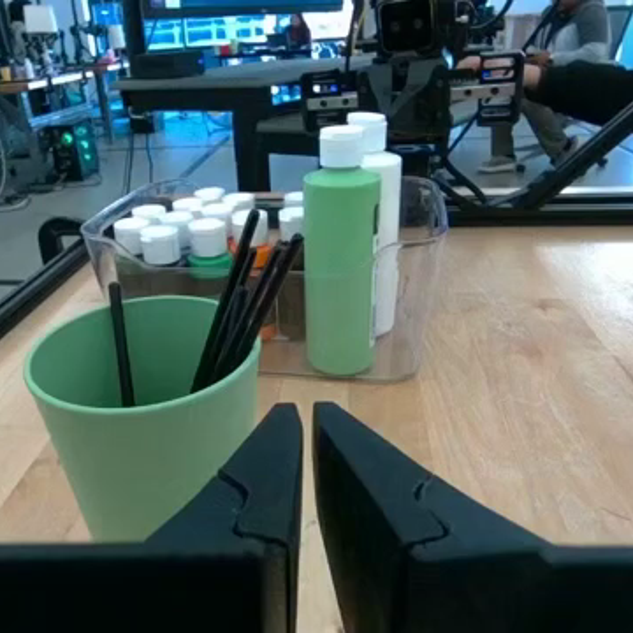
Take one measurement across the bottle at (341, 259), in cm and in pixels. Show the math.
True size ~ 16.4 cm
Edge pixels: (341, 125), (341, 375)
Apparent size = 375 - 125 = 250 px
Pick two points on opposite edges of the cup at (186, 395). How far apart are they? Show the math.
True size ~ 7.5 cm
Edge pixels: (57, 450), (258, 365)
Apparent size = sqrt((258 - 57)**2 + (450 - 365)**2) = 218 px
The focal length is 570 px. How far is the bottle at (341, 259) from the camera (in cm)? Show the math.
Distance = focal length * true size / apparent size = 570 * 16.4 / 250 = 37.4 cm
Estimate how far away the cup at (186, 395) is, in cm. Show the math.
Distance = focal length * true size / apparent size = 570 * 7.5 / 218 = 19.6 cm
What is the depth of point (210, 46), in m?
1.341
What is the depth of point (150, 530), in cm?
20.5
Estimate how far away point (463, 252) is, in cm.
60.6
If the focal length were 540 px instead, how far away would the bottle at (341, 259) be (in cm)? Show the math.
Distance = focal length * true size / apparent size = 540 * 16.4 / 250 = 35.4 cm
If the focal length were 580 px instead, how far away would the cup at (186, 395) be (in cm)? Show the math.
Distance = focal length * true size / apparent size = 580 * 7.5 / 218 = 20.0 cm
